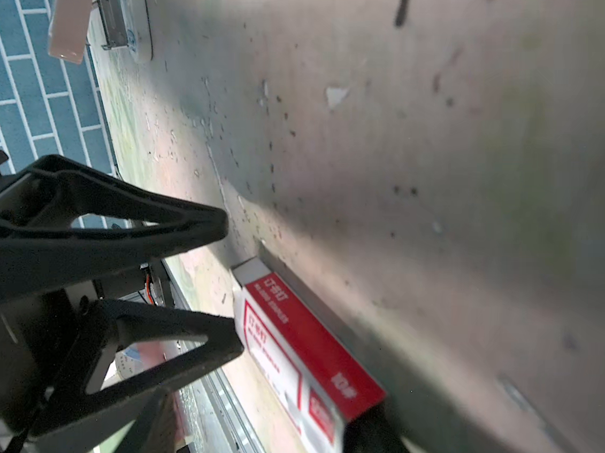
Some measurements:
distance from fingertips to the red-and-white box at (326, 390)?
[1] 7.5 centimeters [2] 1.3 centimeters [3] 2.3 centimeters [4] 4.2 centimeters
3
